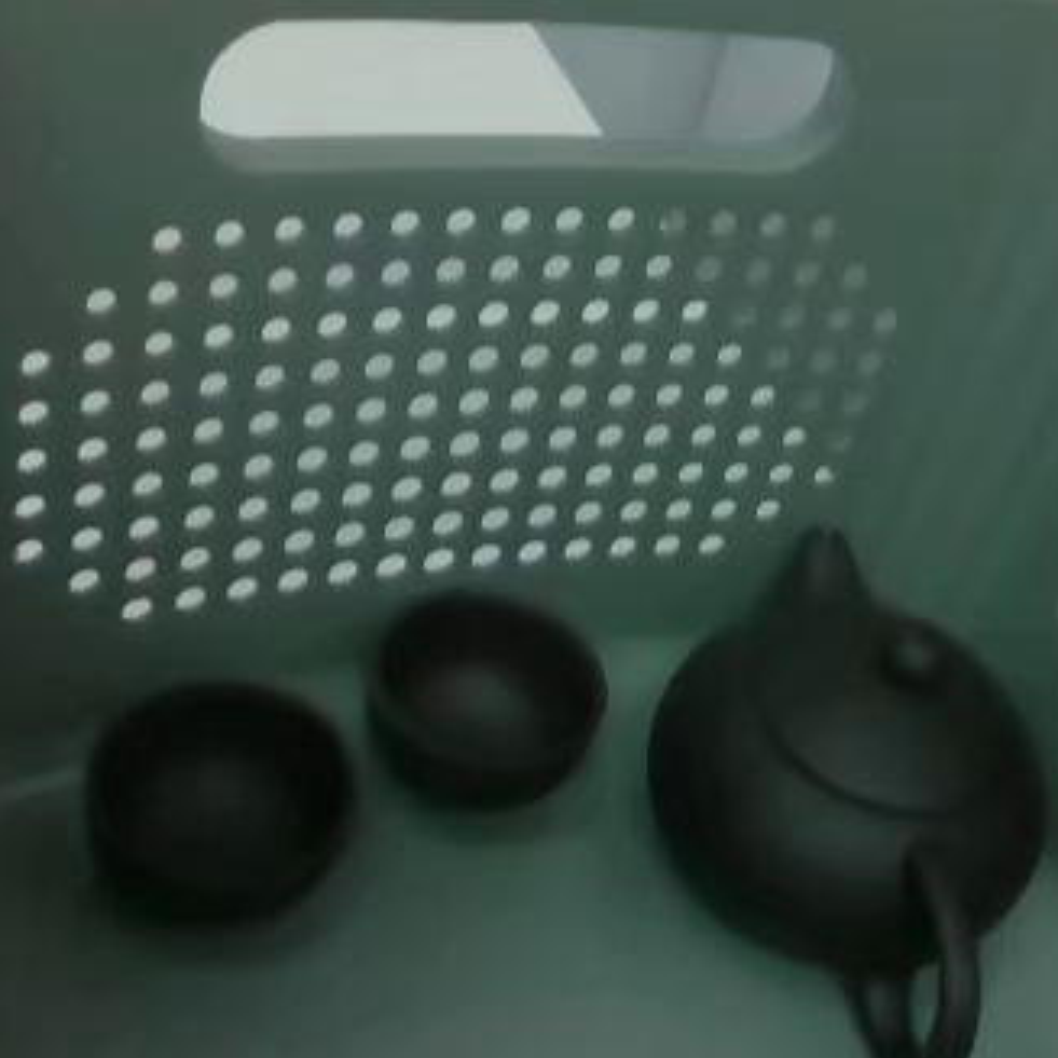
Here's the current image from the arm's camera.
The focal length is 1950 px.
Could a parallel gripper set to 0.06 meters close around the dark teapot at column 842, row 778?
no
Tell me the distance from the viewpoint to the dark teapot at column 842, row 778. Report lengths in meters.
0.376
